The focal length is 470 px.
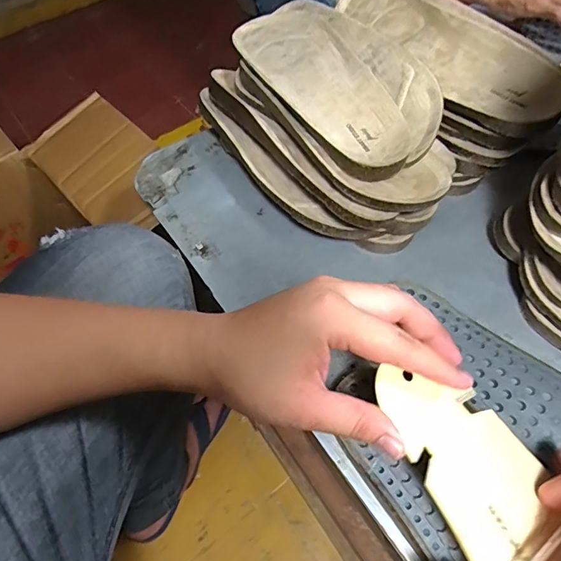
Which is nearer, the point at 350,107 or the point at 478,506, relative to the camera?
the point at 478,506

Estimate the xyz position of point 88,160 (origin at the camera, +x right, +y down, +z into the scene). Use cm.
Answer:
(-29.8, -18.6, 72.5)

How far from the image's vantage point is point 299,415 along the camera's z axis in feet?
0.922

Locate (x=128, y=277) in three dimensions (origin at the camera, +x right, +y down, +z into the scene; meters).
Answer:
(-0.129, -0.003, 0.398)

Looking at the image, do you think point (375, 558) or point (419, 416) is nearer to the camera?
point (419, 416)

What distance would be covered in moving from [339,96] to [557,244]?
0.248 metres

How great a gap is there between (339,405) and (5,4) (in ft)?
6.723

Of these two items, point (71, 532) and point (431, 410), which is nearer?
point (431, 410)

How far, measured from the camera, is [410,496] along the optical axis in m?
0.345

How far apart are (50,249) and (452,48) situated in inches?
17.73

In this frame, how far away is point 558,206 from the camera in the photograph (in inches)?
14.22

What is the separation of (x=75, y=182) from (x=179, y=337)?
1.695ft

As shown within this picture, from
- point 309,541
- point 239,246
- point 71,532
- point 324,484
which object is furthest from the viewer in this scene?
point 309,541

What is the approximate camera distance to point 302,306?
0.283 metres

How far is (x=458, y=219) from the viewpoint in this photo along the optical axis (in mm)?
502

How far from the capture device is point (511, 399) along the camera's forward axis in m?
0.379

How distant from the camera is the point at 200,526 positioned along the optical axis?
30.41 inches

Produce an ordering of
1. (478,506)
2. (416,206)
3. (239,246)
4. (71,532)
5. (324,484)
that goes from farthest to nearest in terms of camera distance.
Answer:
(324,484)
(239,246)
(416,206)
(71,532)
(478,506)

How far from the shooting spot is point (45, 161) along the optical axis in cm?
75.2

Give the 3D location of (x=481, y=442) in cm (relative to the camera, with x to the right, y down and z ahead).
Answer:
(13.3, 10.7, 30.9)

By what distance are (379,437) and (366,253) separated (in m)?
0.242

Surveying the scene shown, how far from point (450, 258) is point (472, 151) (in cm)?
11.8

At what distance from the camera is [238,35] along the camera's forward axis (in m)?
0.559
